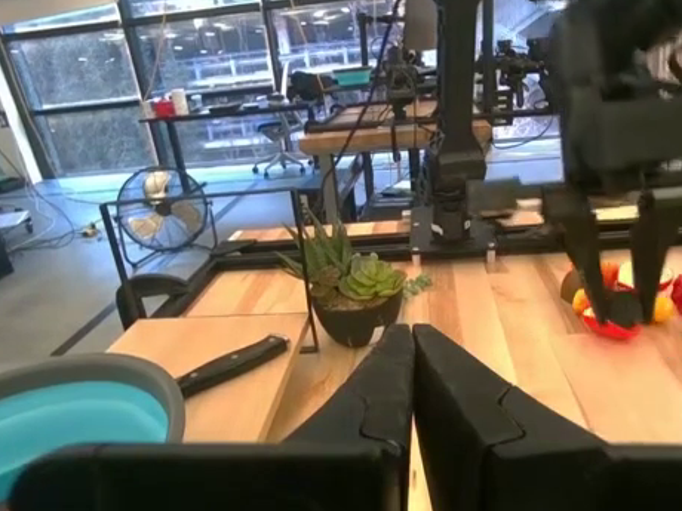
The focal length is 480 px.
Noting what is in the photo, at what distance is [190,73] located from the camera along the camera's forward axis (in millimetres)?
4133

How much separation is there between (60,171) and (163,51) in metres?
1.538

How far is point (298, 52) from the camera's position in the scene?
3918mm

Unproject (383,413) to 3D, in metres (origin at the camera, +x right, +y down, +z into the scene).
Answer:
(0.006, 0.021, 0.064)

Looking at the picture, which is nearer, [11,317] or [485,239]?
[485,239]

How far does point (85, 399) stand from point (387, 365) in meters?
0.302

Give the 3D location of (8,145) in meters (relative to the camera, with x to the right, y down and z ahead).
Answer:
(-2.751, -0.909, 4.152)

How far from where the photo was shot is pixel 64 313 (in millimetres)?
2625

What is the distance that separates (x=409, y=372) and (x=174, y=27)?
459.9 cm

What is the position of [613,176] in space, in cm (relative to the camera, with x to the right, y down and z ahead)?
(15.6, -4.5, 26.5)

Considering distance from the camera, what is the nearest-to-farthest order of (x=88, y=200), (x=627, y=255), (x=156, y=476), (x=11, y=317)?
(x=156, y=476) → (x=627, y=255) → (x=11, y=317) → (x=88, y=200)

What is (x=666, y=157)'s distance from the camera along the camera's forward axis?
0.786 ft

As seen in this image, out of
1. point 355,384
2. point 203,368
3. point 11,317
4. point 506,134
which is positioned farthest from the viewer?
point 506,134

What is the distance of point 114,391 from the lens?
31.2 centimetres

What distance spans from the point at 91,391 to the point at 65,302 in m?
2.782

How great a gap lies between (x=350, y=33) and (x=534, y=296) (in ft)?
12.097

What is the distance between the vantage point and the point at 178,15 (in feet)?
13.099

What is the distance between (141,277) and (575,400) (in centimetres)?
54.1

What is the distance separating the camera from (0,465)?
307 mm

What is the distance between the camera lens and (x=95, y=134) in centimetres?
444.7

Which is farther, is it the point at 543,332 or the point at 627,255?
the point at 627,255

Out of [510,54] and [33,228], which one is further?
[33,228]

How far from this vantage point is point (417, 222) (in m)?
0.754
